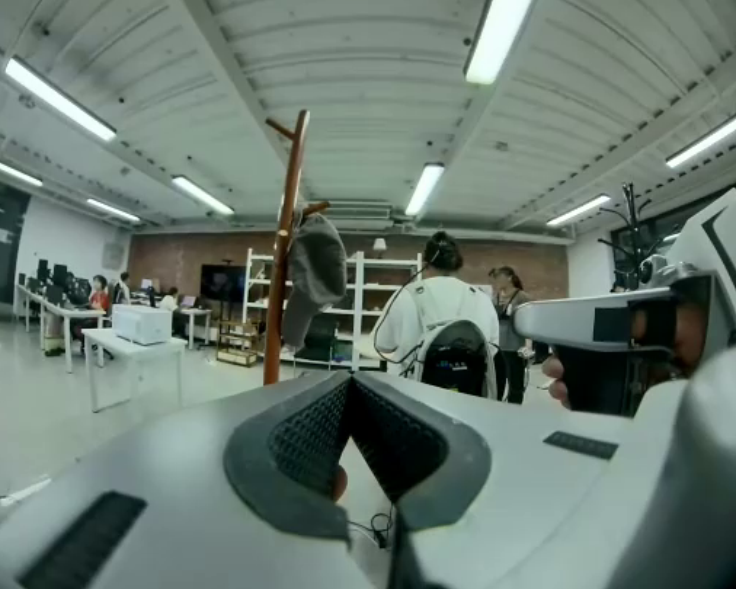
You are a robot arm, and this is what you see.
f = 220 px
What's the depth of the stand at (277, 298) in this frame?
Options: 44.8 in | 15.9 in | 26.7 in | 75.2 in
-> 15.9 in
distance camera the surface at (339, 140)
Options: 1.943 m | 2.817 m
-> 1.943 m
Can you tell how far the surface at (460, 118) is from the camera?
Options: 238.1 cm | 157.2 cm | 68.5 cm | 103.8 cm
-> 157.2 cm
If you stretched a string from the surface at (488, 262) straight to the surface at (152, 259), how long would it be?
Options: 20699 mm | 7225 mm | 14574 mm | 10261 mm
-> 7225 mm
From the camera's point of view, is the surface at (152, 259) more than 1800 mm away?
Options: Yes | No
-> Yes
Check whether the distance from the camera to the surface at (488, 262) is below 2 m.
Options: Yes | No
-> No
